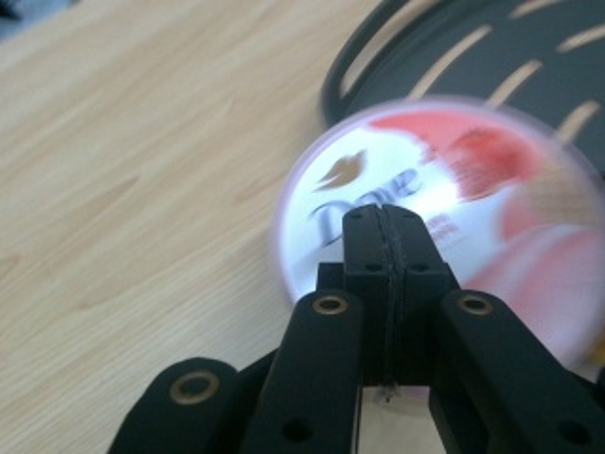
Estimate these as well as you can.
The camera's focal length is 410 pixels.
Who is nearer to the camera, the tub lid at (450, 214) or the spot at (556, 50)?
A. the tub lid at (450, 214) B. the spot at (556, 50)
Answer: A. the tub lid at (450, 214)
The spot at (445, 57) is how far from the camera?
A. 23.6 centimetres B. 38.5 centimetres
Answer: A. 23.6 centimetres
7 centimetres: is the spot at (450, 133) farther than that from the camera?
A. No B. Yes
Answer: B. Yes
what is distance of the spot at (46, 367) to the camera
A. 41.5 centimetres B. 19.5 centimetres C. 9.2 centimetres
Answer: B. 19.5 centimetres
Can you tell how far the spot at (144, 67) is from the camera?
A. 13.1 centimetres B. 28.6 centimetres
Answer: B. 28.6 centimetres
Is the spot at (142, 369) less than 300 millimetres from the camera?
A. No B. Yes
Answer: B. Yes
